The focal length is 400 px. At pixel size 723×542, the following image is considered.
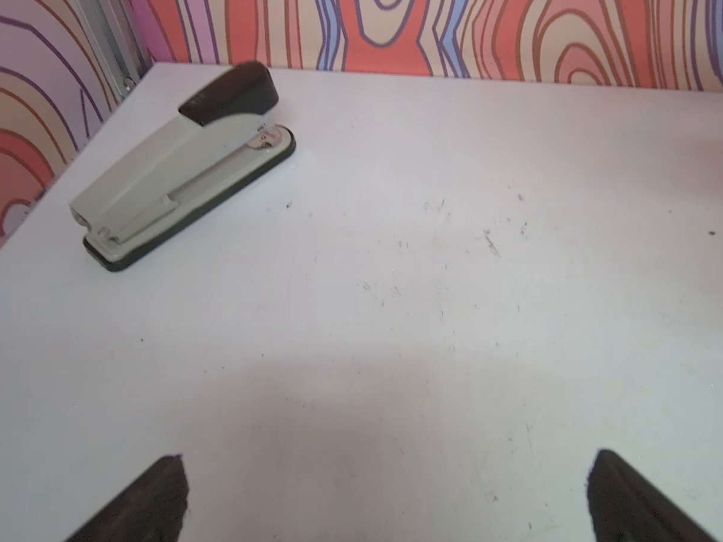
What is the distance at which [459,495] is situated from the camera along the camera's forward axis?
0.562 ft

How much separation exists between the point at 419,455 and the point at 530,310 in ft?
0.330

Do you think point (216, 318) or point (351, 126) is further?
point (351, 126)

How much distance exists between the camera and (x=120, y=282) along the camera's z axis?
24.2 centimetres

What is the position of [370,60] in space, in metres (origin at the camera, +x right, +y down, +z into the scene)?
(0.010, -0.211, 0.419)

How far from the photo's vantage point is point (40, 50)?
13.53 inches

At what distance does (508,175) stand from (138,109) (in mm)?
318

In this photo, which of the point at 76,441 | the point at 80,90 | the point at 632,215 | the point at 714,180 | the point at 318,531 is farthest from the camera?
the point at 80,90

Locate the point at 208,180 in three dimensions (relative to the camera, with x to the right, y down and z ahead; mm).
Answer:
(-103, -58, 275)

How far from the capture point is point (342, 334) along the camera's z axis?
21.8 cm

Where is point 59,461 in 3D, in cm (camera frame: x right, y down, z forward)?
(-13.2, 7.7, 18.4)

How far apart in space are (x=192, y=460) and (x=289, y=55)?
1.252 feet

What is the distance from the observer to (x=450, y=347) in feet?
0.698

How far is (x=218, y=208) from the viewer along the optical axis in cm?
27.9

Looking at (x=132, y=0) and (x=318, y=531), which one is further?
(x=132, y=0)

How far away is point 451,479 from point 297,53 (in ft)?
1.327

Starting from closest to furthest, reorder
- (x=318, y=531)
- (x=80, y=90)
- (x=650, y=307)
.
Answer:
(x=318, y=531) → (x=650, y=307) → (x=80, y=90)

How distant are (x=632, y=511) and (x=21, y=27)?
0.468 meters

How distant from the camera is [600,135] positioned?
327 mm

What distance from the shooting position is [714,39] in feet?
1.226

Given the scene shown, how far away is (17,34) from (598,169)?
0.471 m

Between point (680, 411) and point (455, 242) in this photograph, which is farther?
point (455, 242)

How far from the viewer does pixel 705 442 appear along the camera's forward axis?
18.1 centimetres
